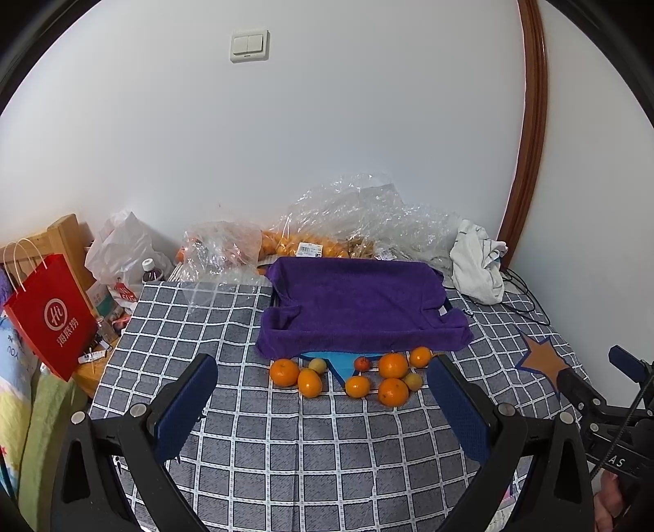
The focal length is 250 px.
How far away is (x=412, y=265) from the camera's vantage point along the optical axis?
53.0 cm

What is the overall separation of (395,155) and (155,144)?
631 millimetres

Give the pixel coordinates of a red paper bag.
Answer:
(49, 311)

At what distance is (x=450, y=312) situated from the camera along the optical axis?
1.380 ft

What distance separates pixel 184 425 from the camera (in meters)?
0.071

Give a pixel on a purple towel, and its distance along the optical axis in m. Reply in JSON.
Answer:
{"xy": [359, 303], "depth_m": 0.467}

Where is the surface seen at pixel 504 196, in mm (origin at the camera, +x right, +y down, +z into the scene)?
(582, -281, 613)

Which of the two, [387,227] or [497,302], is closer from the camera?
[497,302]

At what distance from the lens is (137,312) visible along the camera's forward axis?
39.3cm

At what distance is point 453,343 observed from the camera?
0.379m

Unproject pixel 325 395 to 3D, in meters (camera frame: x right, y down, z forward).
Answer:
(0.004, 0.149, 0.317)

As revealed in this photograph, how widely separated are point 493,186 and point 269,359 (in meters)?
0.769

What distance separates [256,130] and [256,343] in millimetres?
476

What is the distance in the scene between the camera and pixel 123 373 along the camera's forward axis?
287 millimetres

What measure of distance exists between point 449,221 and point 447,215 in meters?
0.017

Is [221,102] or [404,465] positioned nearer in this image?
[404,465]

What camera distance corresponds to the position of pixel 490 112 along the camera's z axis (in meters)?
0.463

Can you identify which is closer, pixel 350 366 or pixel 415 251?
pixel 350 366

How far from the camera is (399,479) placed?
21.7cm
